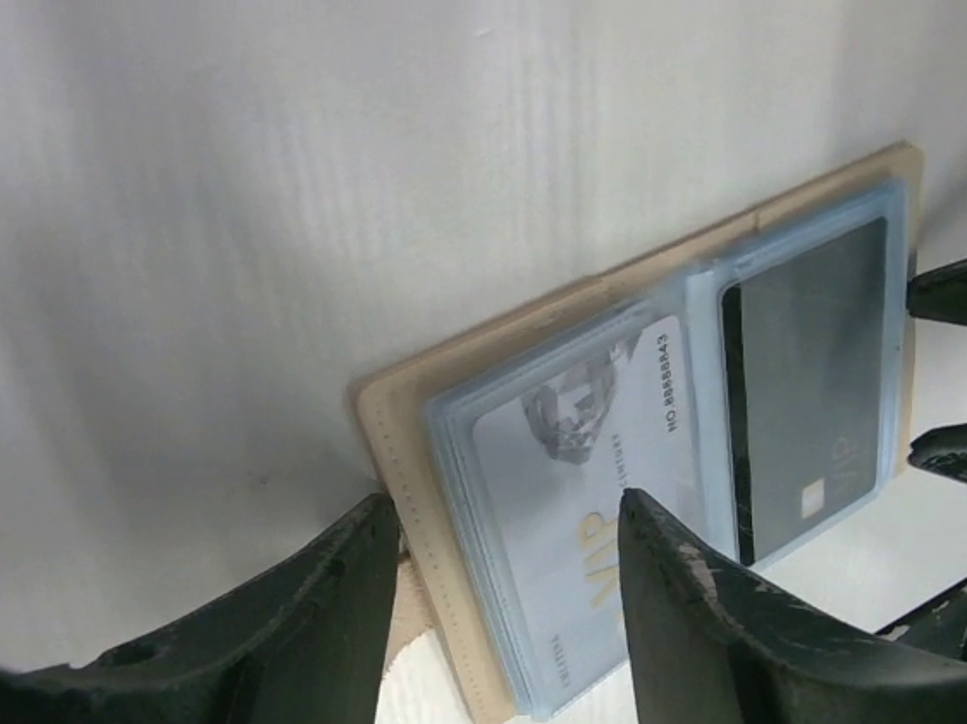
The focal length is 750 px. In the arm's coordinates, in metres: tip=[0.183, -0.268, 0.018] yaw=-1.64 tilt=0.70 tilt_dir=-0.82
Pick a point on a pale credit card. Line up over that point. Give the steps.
Pale credit card: at (589, 437)
Where the gripper would land: (487, 494)
Error right in the picture ≈ 0.025 m
Error up in the picture ≈ 0.008 m
Picture right, in the arm's axes = (cos(yaw), sin(yaw)) = (cos(-1.64), sin(-1.64)) = (-0.069, -0.998)
Picture up, in the arm's axes = (-sin(yaw), cos(yaw)) = (0.998, -0.069)
Move = error right · picture right + error up · picture up = 0.025 · (-0.069, -0.998) + 0.008 · (0.998, -0.069) = (0.006, -0.026) m
Target = tip + move = (0.183, -0.268) + (0.006, -0.026) = (0.189, -0.294) m
Distance to move = √(0.006² + (-0.026)²) = 0.027 m
Already lined up (within 0.02 m)? 0.027 ≥ 0.02, so no
